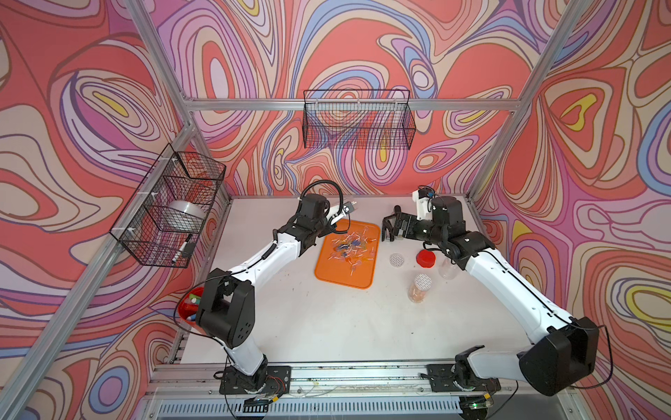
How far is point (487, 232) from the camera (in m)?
1.151
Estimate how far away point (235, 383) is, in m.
0.735
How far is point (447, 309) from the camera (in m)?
0.921
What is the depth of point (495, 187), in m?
1.094
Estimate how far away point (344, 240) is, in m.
1.048
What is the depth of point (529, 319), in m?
0.443
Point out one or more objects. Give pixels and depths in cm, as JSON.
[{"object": "black stapler", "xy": [385, 236], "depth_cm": 105.8}, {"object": "aluminium frame corner post", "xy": [499, 141], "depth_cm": 102.1}]
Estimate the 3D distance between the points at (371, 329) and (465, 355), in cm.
28.8
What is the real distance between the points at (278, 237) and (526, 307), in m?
0.509
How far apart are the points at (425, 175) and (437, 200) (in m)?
0.608
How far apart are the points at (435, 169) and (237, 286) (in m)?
0.990
